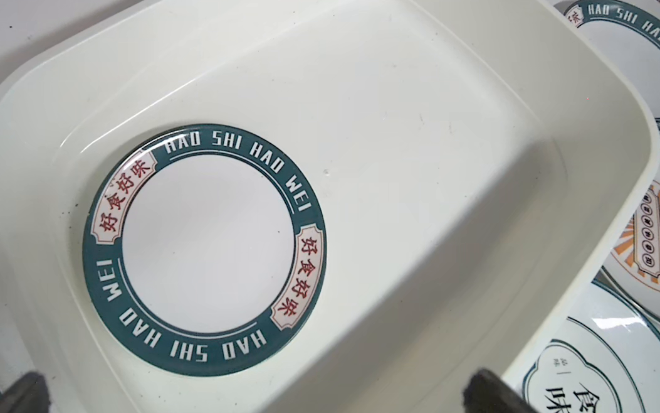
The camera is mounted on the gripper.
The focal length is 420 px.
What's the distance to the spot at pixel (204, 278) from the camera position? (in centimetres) 31.1 centimetres.
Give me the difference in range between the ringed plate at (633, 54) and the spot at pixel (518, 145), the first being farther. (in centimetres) 10.9 centimetres.
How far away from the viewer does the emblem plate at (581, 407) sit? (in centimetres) 37.6 centimetres.
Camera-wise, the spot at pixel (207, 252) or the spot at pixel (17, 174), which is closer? The spot at pixel (17, 174).
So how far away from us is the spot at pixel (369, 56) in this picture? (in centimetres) 43.9 centimetres.
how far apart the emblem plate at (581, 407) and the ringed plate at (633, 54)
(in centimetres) 40.3 centimetres.
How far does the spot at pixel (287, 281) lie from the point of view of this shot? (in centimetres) 32.5 centimetres.
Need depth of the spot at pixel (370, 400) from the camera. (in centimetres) 32.2 centimetres.
